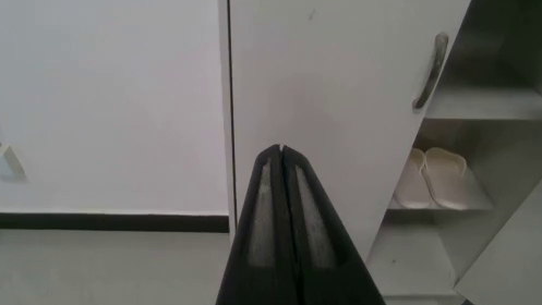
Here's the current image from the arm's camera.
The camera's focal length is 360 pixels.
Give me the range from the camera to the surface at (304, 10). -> 406 mm
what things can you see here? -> there's a white cabinet with a curved handle, a pair of pale slippers on a shelf, a white wall with a dark baseboard, a light floor and a dark gripper.
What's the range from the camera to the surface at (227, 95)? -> 450 mm
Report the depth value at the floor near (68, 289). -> 966 mm
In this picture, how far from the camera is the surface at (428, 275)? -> 908 mm
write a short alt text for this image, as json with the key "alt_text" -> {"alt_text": "a dark gripper in front of a white cabinet with its door open, showing pale slippers on a shelf"}
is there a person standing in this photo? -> no, nobody's there
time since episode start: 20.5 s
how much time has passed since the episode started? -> 20.5 seconds have passed since the episode started.
